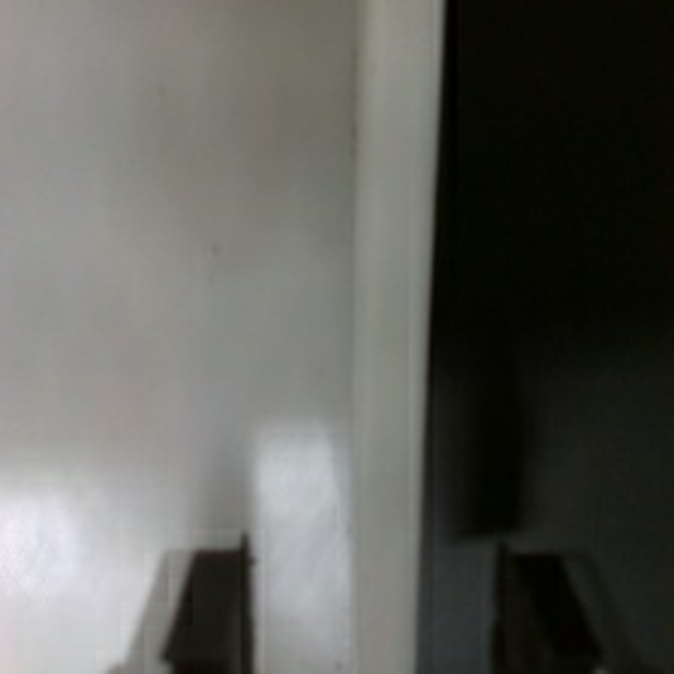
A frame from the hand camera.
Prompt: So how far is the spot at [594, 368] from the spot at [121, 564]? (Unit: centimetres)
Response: About 9.6 cm

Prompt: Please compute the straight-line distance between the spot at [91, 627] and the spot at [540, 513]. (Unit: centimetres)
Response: About 9.3 cm

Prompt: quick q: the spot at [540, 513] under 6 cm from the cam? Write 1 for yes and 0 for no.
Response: 0

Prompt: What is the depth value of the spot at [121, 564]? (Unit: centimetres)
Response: About 9.6 cm

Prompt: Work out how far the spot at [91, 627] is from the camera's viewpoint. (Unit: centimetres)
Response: About 9.8 cm

